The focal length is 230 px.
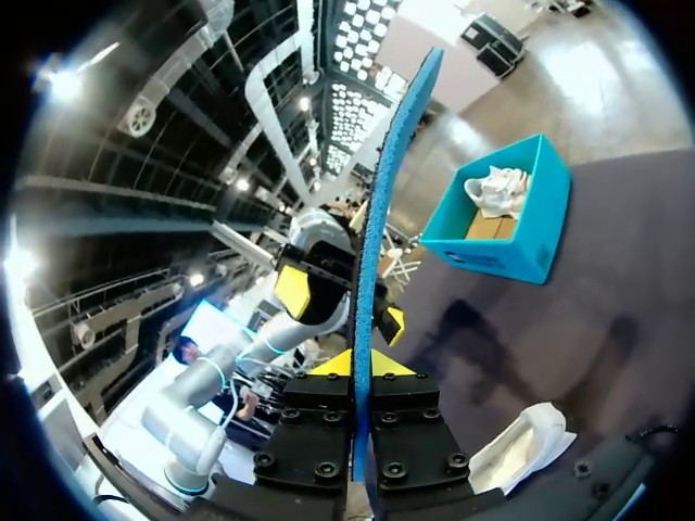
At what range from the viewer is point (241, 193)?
19.700 ft

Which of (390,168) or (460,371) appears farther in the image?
(460,371)

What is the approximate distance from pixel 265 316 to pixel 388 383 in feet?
17.351

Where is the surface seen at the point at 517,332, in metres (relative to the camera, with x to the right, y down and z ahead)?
(0.297, 0.126, 0.353)

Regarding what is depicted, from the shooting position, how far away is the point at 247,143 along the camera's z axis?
4839 millimetres

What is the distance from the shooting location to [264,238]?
727.9 cm

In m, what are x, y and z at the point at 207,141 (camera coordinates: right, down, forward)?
(-3.350, -2.716, 3.553)

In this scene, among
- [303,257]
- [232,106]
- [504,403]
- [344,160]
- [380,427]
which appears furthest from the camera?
[344,160]

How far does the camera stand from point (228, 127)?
3829 millimetres

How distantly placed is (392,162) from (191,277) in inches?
280.24

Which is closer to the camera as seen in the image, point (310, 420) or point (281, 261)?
point (310, 420)

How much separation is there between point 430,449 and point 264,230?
7969 millimetres

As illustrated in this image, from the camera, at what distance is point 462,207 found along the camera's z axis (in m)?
0.677

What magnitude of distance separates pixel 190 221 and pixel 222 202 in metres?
1.328

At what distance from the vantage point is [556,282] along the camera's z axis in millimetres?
315

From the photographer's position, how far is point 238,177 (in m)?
5.422

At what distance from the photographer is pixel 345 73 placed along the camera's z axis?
531.5 cm

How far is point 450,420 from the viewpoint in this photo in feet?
1.202

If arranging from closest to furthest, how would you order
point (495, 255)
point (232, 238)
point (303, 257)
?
point (303, 257) < point (495, 255) < point (232, 238)

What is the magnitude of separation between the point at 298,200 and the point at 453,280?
7.584m

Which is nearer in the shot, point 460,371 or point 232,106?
point 460,371

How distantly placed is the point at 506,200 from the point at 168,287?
679.4 centimetres

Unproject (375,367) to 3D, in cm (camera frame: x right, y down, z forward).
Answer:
(0.5, 4.3, 9.0)
